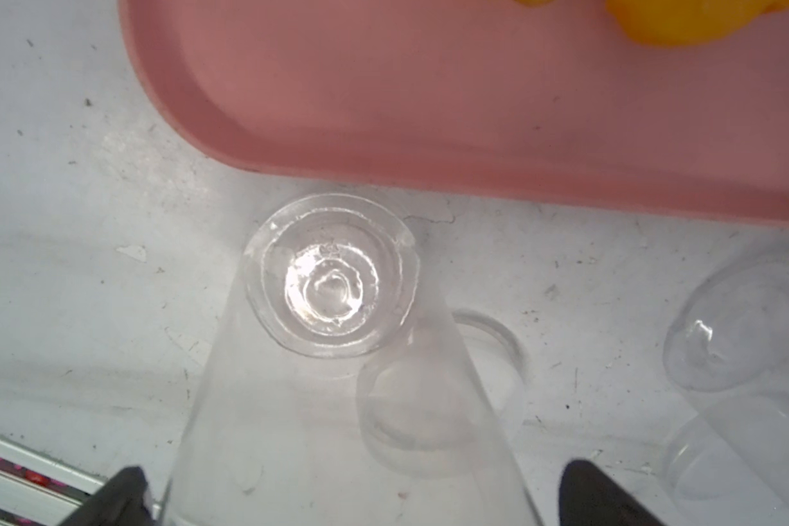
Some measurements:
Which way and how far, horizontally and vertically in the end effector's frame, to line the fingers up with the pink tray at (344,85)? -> 4 mm left; 70 mm up.
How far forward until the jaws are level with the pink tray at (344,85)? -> Around 67 mm.
